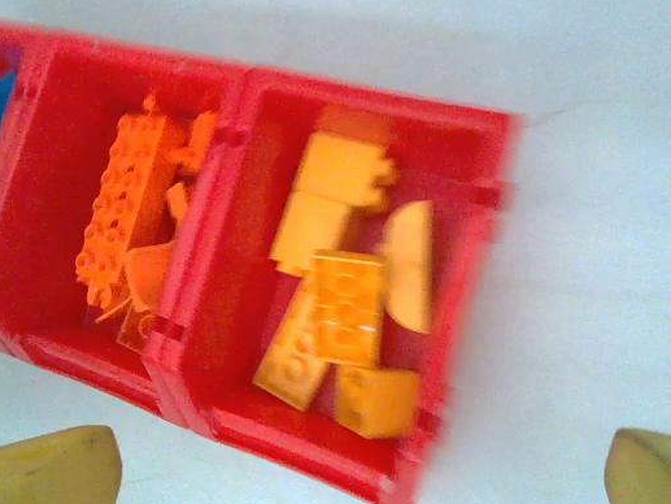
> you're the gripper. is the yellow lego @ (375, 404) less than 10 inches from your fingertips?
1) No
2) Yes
2
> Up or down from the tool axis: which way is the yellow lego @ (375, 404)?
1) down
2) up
1
